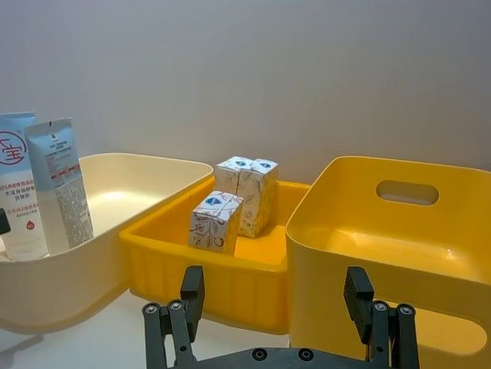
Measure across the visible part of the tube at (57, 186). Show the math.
Real size: about 5.1 cm
Edge pixels: (37, 191), (83, 181)
Size in the image = sqrt((83 - 37)^2 + (191 - 181)^2) = 47 px
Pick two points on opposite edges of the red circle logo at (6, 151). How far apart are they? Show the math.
Real size: about 3.8 cm
Edge pixels: (6, 131), (6, 164)
Size in the image = 164 - 131 = 33 px
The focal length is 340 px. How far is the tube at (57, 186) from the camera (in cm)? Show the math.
Depth = focal length * real size / size in the image = 340 * 5.1 / 47 = 36.9 cm
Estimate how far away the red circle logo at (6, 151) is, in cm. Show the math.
Depth = focal length * real size / size in the image = 340 * 3.8 / 33 = 39.2 cm
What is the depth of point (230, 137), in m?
0.543
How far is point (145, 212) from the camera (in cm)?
37.9
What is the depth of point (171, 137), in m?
0.584
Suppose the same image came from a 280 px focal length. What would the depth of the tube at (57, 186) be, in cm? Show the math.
Depth = focal length * real size / size in the image = 280 * 5.1 / 47 = 30.4 cm
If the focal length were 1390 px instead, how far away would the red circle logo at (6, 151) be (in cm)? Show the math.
Depth = focal length * real size / size in the image = 1390 * 3.8 / 33 = 160.1 cm
